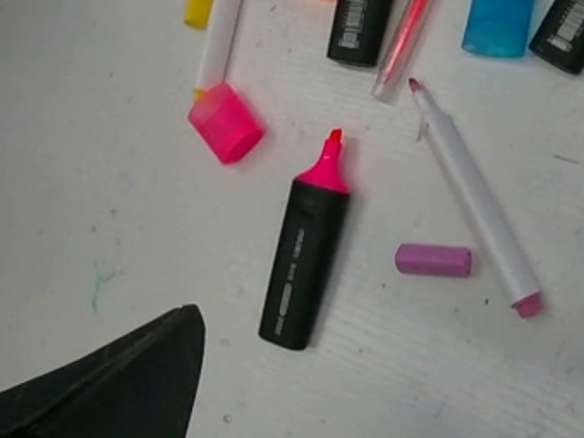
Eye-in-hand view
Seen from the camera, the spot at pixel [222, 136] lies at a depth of 324 millimeters.
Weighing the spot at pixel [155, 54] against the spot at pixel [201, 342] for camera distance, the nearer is the spot at pixel [201, 342].
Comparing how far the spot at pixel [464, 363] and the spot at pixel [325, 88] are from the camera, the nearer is the spot at pixel [464, 363].
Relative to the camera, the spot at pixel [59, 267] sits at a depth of 385 millimeters.
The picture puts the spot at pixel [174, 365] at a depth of 136 millimeters.
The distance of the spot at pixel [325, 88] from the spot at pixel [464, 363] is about 139 millimeters.
